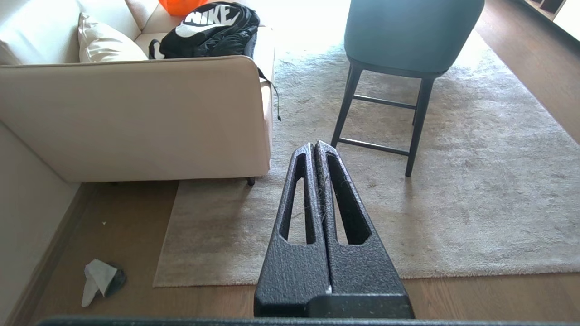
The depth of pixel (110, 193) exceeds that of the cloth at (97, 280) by 30.3 cm.
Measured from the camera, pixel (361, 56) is 99.3 cm away.
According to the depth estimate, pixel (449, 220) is 119.2 cm from the camera.
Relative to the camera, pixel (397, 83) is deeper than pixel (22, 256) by 78.3 cm.
